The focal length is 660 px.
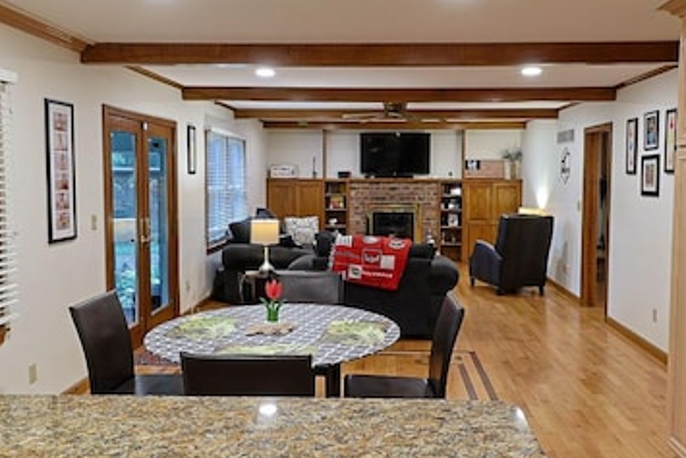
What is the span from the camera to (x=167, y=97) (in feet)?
20.5

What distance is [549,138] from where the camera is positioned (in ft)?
29.5

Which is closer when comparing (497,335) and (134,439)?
(134,439)

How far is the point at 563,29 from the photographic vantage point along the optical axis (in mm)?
3983

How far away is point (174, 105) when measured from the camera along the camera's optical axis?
6.47 meters

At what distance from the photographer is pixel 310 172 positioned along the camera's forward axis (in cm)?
1122

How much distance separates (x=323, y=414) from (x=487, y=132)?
9.82 meters

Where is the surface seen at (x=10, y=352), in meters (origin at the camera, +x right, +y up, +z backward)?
(-1.86, -0.69, -3.78)

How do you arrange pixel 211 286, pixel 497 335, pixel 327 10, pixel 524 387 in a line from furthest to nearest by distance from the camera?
pixel 211 286 > pixel 497 335 > pixel 524 387 > pixel 327 10

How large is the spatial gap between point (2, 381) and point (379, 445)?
308 centimetres

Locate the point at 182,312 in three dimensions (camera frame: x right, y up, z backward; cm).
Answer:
(-161, -84, -676)

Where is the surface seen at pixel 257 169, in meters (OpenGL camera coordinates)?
(-1.34, 0.95, -10.57)

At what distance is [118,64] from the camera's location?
4663 millimetres

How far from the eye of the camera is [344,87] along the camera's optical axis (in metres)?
6.47

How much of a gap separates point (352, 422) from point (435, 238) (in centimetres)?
957

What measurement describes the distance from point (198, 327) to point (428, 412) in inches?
70.9

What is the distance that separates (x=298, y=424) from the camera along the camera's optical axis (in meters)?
1.46

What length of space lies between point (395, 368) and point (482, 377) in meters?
0.68

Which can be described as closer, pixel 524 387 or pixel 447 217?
pixel 524 387

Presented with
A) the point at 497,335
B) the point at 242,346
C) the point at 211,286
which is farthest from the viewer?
the point at 211,286

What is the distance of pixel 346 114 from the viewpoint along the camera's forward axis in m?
9.19

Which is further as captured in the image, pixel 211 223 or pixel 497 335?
pixel 211 223

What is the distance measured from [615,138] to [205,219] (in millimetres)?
4453
